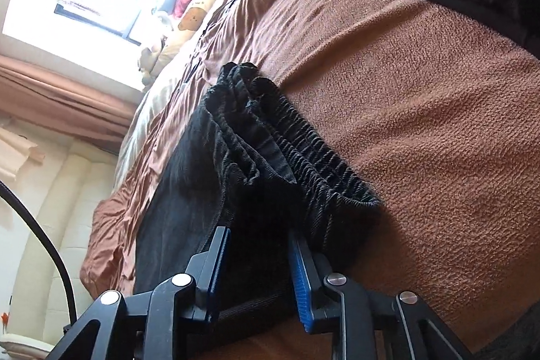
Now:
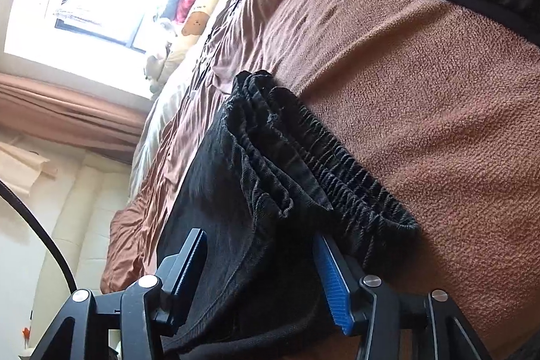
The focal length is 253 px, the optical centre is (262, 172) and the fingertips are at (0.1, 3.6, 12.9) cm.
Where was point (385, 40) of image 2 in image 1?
[363, 35]
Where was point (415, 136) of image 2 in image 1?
[382, 119]
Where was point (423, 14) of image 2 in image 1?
[400, 11]
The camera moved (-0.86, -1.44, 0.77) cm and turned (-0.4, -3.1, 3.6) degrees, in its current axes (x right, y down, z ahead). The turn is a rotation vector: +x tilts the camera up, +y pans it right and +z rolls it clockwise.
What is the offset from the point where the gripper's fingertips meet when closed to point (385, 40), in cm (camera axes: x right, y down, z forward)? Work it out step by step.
Match in image 1: (363, 35)
Lens distortion: large, but it mostly cancels out here
Without the rotation = (363, 35) rotated by (0.4, 3.1, -3.6) degrees = (370, 23)
Shift in y = 23 − 40 = -17 px
Pixels from centre = 23 − 172 = -149 px
Depth = (focal length × move down − pixels from centre × move ahead) ÷ shift = (253 × (-1.44) − (-149) × 0.77) ÷ (-17) = (-364.32 − (-114.73)) ÷ (-17) = -249.59 ÷ (-17) = 14.7 cm
Right of the camera ≈ 8.9 cm
Down from the camera ≈ -9.5 cm
Offset = (right, down, depth) − fingertips = (8.9, -9.5, 14.7) − (0.1, 3.6, 12.9) = (8.8, -13.1, 1.8) cm
Between the fingers? no
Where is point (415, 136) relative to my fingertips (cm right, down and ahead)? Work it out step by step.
Match in image 1: (382, 119)
Lens distortion: large, but it mostly cancels out here
Without the rotation = (382, 119) rotated by (0.4, 3.1, -3.6) degrees = (396, 108)
Shift in y = 108 − 136 = -28 px
Pixels from centre = 108 − 172 = -64 px
Depth = (focal length × move down − pixels from centre × move ahead) ÷ shift = (253 × (-1.44) − (-64) × 0.77) ÷ (-28) = (-364.32 − (-49.28)) ÷ (-28) = -315.04 ÷ (-28) = 11.3 cm
Right of the camera ≈ 8.0 cm
Down from the camera ≈ -1.9 cm
Offset = (right, down, depth) − fingertips = (8.0, -1.9, 11.3) − (0.1, 3.6, 12.9) = (7.9, -5.5, -1.6) cm
Between the fingers? no
